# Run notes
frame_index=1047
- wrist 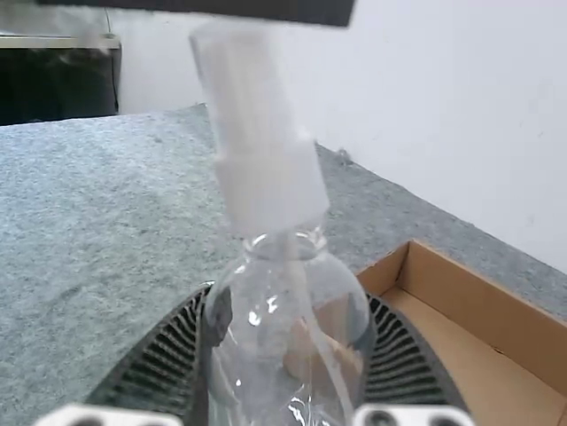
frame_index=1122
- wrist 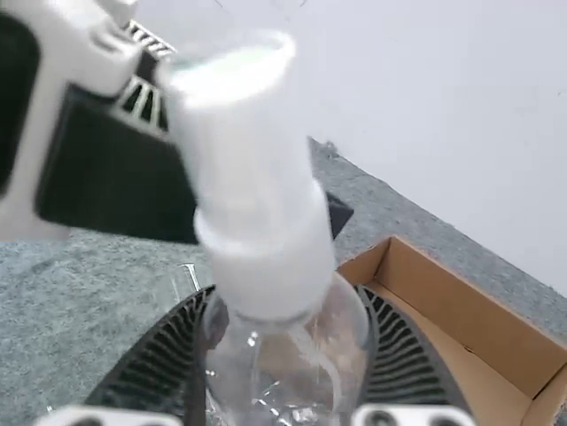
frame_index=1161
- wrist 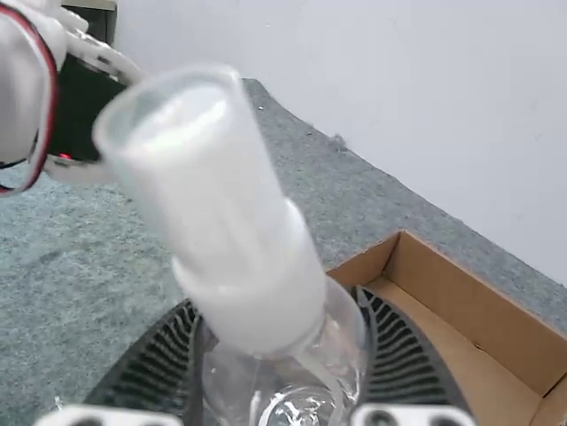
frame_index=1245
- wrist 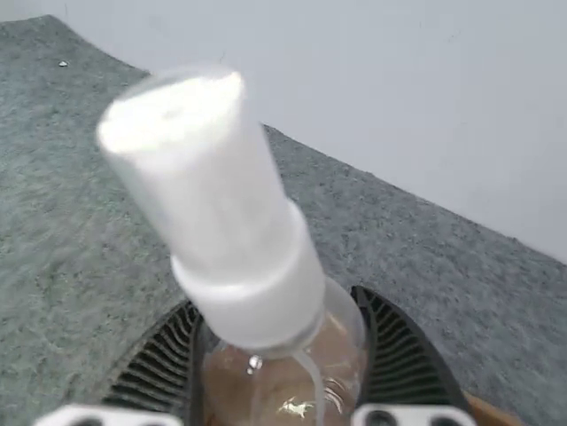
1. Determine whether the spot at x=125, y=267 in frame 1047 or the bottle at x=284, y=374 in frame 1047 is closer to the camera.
the bottle at x=284, y=374 in frame 1047
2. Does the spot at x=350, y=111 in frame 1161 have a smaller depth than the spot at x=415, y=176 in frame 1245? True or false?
false
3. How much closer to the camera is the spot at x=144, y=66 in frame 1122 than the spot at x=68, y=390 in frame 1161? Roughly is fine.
0.11 meters
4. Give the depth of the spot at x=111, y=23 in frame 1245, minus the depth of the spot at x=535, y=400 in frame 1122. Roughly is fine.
0.17 meters
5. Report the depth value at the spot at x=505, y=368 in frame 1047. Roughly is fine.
approximately 0.32 meters
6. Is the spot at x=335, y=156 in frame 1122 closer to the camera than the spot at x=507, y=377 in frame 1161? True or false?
false
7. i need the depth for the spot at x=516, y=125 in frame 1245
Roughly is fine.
approximately 0.28 meters
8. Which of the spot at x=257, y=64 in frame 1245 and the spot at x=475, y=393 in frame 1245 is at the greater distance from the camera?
the spot at x=257, y=64 in frame 1245
